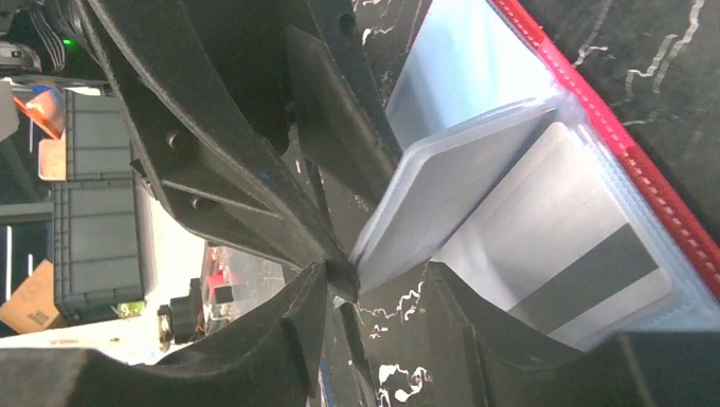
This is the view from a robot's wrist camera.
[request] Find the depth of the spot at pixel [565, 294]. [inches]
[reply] 5.5 inches.
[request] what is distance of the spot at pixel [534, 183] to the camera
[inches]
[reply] 5.7 inches.
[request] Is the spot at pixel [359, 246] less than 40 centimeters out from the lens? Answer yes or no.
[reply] Yes.
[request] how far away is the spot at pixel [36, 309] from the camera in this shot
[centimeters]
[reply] 220.2 centimeters.
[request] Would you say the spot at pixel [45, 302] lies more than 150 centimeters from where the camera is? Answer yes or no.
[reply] Yes.
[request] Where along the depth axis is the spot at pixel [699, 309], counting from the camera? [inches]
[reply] 4.0 inches.
